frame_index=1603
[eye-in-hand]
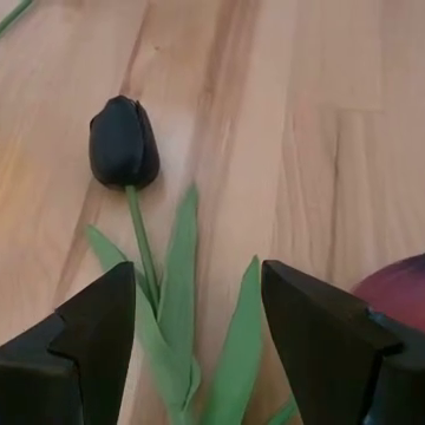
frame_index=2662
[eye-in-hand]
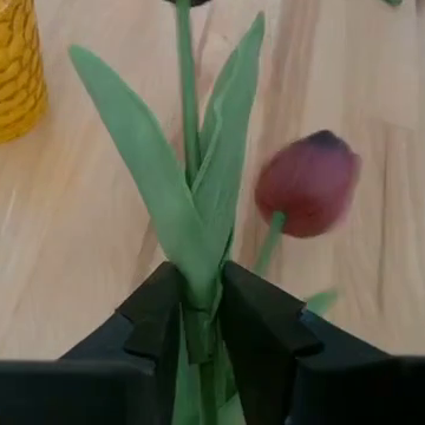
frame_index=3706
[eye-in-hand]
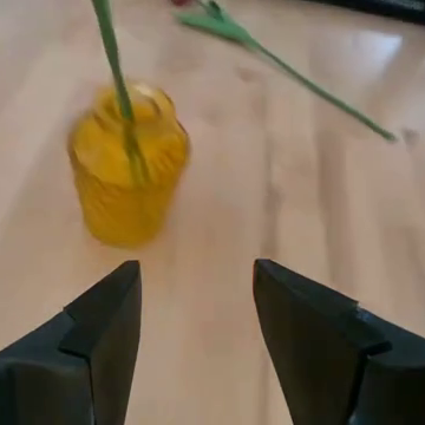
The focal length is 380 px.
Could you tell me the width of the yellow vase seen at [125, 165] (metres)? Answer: 0.067 m
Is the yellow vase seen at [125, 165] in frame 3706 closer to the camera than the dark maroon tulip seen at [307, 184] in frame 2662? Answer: No
